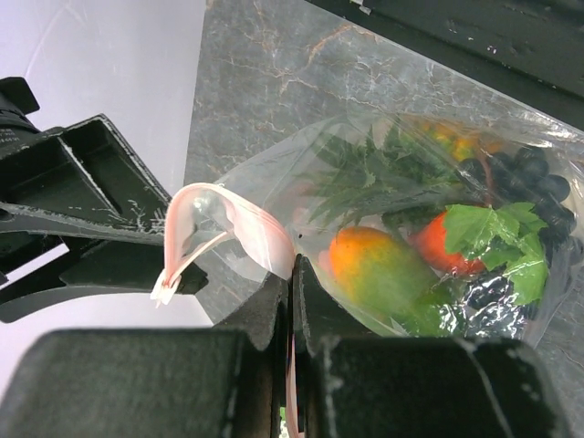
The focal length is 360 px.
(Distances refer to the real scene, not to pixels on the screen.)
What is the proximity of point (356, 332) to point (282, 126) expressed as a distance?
0.480 metres

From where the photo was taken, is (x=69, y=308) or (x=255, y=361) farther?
(x=69, y=308)

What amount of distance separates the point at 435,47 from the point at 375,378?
38.1 centimetres

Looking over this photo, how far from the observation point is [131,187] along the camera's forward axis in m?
0.175

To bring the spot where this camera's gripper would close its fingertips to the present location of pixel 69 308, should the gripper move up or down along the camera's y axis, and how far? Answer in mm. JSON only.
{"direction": "down", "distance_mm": 183}

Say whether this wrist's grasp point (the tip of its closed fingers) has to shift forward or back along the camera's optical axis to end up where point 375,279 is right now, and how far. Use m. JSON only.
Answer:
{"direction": "forward", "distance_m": 0.099}

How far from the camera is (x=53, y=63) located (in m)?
0.563

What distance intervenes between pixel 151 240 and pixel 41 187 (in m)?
0.062

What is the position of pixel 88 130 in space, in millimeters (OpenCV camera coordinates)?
(-106, -46, 180)

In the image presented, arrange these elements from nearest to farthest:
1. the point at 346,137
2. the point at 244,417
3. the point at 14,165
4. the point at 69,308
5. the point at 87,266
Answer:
1. the point at 244,417
2. the point at 14,165
3. the point at 87,266
4. the point at 346,137
5. the point at 69,308

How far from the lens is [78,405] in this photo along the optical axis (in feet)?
0.102

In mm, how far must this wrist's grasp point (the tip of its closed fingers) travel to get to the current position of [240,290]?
600

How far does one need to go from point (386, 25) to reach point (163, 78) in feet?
1.525

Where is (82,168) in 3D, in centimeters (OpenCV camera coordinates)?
(-10.5, -2.5, 17.3)

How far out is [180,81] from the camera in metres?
0.701

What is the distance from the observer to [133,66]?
2.080 feet

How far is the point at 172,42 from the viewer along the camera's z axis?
646 millimetres

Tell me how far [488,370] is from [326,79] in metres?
0.456

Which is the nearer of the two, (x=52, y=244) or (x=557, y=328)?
(x=52, y=244)

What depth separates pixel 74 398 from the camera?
3.1cm

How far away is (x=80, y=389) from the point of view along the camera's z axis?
0.032 metres

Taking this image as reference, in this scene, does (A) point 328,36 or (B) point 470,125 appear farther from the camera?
(A) point 328,36

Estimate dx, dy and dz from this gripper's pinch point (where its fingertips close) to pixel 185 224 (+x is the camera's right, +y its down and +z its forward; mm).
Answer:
(-48, -16, 10)

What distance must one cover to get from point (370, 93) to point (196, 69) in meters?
0.410

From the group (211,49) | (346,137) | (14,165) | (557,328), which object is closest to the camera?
(14,165)

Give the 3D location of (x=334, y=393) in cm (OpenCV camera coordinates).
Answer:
(0.3, 1.6, 3.2)

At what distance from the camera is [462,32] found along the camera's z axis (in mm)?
319
